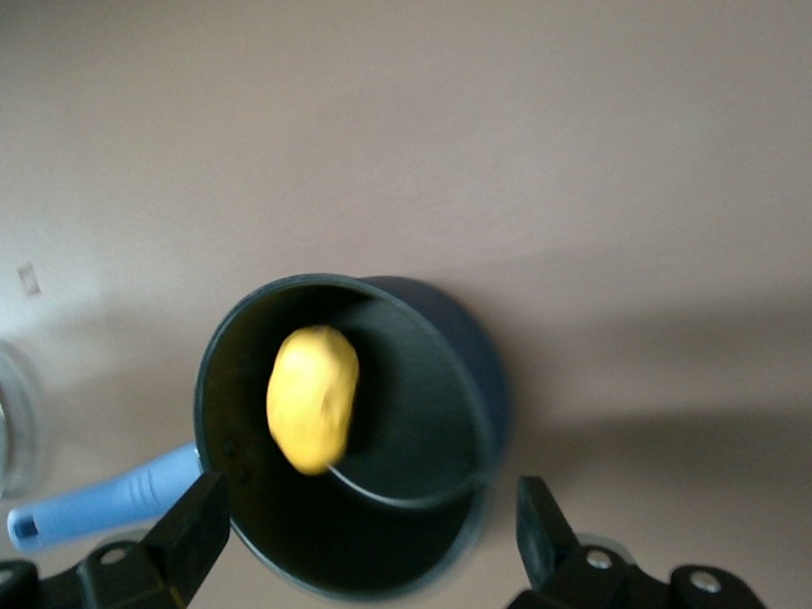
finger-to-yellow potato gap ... 13 centimetres.
